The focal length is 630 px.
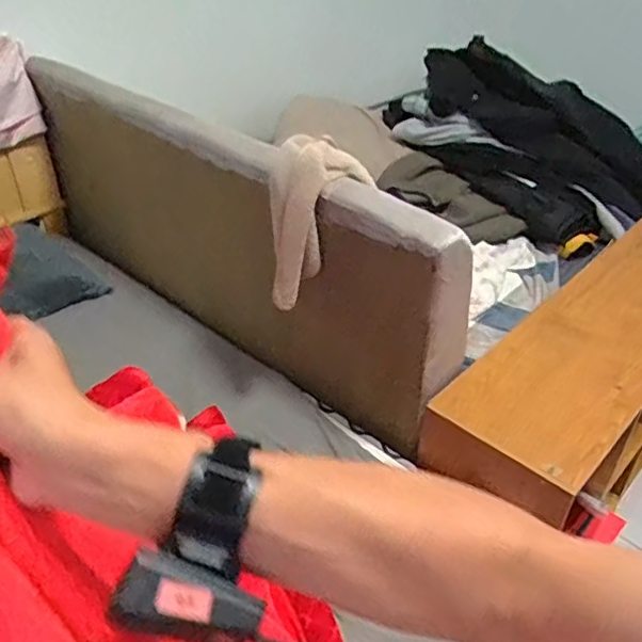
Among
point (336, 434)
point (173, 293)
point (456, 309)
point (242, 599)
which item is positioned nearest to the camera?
point (242, 599)

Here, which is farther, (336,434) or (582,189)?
(582,189)

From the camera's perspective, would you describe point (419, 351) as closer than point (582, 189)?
Yes

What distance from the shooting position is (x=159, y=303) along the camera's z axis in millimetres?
1770

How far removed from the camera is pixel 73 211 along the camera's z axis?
203.5 cm

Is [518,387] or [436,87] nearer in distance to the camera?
[518,387]

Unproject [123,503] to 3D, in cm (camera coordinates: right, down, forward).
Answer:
(-9.9, 9.1, 31.7)

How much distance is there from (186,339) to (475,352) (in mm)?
748

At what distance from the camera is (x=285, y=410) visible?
138.3 cm

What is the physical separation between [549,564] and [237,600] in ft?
0.49

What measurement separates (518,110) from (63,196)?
67.73 inches

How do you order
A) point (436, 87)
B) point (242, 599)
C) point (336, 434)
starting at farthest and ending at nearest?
point (436, 87), point (336, 434), point (242, 599)

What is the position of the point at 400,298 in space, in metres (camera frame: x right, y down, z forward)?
(0.148, -0.043, 1.182)

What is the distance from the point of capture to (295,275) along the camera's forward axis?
4.044 ft

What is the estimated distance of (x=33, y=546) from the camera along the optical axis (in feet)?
1.07

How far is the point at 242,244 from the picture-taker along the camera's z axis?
1467 mm

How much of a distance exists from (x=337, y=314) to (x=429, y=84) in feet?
5.72

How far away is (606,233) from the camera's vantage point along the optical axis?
2.08 meters

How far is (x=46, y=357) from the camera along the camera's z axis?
35.2 cm

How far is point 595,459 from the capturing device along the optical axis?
43.75 inches

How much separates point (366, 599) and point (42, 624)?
163 mm

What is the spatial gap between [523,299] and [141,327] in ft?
3.54

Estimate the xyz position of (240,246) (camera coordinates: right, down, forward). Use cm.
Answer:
(-18.8, -17.3, 148.0)
